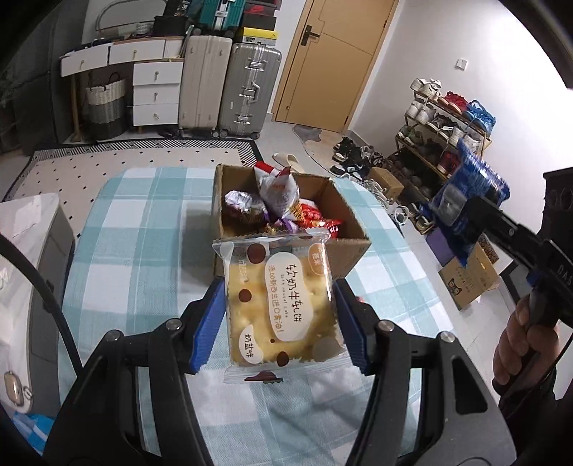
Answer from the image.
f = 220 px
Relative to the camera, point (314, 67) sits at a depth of 196 cm.
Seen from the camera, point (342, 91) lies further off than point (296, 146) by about 36 cm.
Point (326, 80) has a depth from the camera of 212 cm.
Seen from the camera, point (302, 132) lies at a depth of 223 cm.
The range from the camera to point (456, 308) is 114 cm.
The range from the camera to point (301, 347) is 11 cm.
